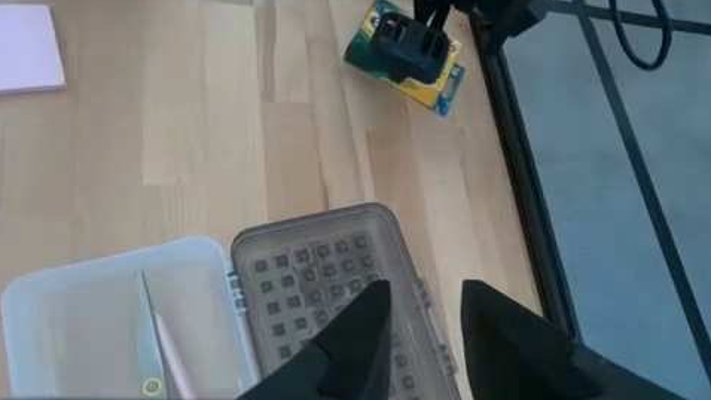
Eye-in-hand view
- farther of the point at (208, 330) and the point at (698, 131): the point at (698, 131)
- camera range to the point at (705, 26): 8 feet
- measured distance the point at (339, 153) to the point at (629, 335): 5 feet
- the point at (610, 86) z distance from camera: 6 feet
- measured depth of the point at (629, 335): 5 feet
